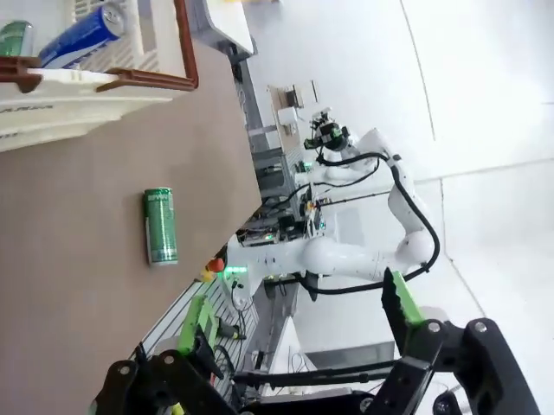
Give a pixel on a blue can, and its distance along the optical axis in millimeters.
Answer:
(83,35), 276 millimeters

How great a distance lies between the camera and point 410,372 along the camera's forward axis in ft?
0.251

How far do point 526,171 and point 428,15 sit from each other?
2.854 meters

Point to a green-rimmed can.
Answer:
(15, 36)

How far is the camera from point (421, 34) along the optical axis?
3.712 metres

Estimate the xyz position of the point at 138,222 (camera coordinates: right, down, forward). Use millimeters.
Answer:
(-238, 18, 504)

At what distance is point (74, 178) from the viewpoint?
370mm

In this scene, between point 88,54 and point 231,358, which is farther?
point 231,358

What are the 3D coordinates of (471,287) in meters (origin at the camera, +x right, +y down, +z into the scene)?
(2.386, 0.928, 3.300)

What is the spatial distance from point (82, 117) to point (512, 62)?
214.11 inches

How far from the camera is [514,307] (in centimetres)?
254.4

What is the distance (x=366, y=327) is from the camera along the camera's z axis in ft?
11.865

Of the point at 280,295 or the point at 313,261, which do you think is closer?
the point at 313,261

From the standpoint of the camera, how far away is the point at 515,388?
0.199ft

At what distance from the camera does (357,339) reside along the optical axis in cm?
349.4

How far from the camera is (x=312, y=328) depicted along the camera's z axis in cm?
396.1

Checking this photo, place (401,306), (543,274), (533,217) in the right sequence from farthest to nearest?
(533,217) → (543,274) → (401,306)

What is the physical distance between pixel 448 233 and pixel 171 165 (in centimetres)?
494.6

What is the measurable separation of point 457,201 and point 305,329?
3.028 metres
